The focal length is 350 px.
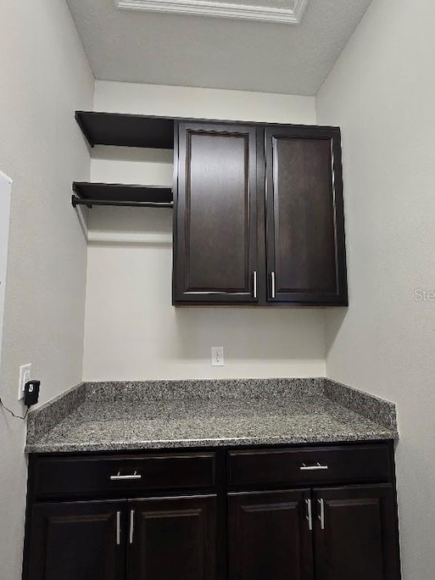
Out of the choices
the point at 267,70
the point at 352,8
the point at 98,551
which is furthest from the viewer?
the point at 267,70

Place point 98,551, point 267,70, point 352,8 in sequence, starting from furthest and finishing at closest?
1. point 267,70
2. point 352,8
3. point 98,551

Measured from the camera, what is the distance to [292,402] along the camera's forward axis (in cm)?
213

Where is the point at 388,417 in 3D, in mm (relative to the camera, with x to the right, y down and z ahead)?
(758, 566, 1557)

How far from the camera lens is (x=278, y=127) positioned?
6.65 feet

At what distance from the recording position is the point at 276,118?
7.79ft

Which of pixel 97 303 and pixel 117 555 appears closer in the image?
pixel 117 555

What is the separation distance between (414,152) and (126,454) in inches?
66.8

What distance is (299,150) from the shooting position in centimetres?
203

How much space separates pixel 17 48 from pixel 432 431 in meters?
2.04

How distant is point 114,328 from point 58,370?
0.49m

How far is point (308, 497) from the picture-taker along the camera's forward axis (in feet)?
4.94

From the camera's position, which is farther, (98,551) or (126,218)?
(126,218)

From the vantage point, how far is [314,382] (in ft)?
7.19

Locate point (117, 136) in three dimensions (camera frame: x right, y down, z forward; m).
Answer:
(-0.60, -0.92, 2.12)

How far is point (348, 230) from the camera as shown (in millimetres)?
1963

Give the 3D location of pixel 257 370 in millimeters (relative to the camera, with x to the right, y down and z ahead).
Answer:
(249, 507, 2195)

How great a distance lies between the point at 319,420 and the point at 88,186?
170 centimetres

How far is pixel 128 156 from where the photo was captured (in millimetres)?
2234

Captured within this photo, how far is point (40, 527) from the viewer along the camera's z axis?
4.48 ft

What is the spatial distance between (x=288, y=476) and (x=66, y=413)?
1.10m

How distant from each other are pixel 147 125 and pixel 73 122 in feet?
1.29

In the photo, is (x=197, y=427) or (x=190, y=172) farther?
(x=190, y=172)
